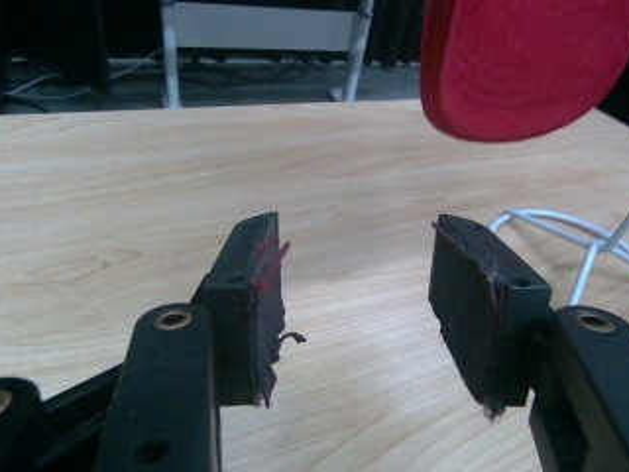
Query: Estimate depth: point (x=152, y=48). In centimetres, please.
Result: 191.6 cm from the camera.
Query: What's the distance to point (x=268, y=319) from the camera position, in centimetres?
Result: About 8.4 cm from the camera.
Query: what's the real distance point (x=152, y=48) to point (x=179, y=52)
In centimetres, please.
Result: Approximately 12.3 cm.
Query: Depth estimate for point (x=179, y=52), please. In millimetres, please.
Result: Close to 1923 mm.
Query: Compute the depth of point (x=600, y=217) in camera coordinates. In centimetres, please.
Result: Depth: 38.4 cm.
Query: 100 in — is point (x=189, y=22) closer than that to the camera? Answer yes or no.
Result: Yes
